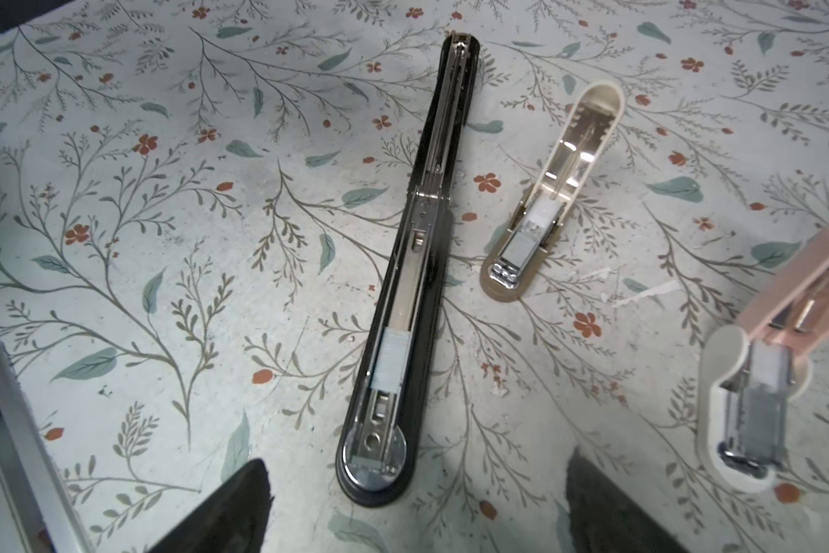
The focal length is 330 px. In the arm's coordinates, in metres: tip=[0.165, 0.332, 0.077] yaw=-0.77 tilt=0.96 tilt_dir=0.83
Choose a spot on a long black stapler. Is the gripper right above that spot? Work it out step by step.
Long black stapler: pixel (399, 287)
Where the gripper would land: (423, 479)
Offset right in the picture: about -0.009 m
Offset up in the picture: about 0.077 m
Picture right, in the arm's axes = (cos(yaw), sin(yaw)) = (cos(-0.77), sin(-0.77)) = (0.718, -0.696)
Picture up, in the arm's axes = (-sin(yaw), cos(yaw)) = (0.696, 0.718)
Move = offset right * picture right + offset up * picture up = -0.009 * (0.718, -0.696) + 0.077 * (0.696, 0.718) = (0.047, 0.062) m
Target = tip + move = (0.165, 0.332) + (0.047, 0.062) = (0.212, 0.394) m
Distance to move = sqrt(0.047^2 + 0.062^2) = 0.078 m
Lined up (within 0.02 m)? 0.078 >= 0.02, so no
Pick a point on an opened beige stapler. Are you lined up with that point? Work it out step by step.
Opened beige stapler: pixel (542, 206)
Where the gripper would land: (423, 479)
Offset right in the picture: about 0.069 m
Offset up in the picture: about 0.124 m
Picture right, in the arm's axes = (cos(yaw), sin(yaw)) = (cos(-0.77), sin(-0.77)) = (0.718, -0.696)
Picture up, in the arm's axes = (-sin(yaw), cos(yaw)) = (0.696, 0.718)
Move = offset right * picture right + offset up * picture up = 0.069 * (0.718, -0.696) + 0.124 * (0.696, 0.718) = (0.136, 0.041) m
Target = tip + move = (0.165, 0.332) + (0.136, 0.041) = (0.301, 0.373) m
Distance to move = sqrt(0.136^2 + 0.041^2) = 0.142 m
Lined up (within 0.02 m)? 0.142 >= 0.02, so no
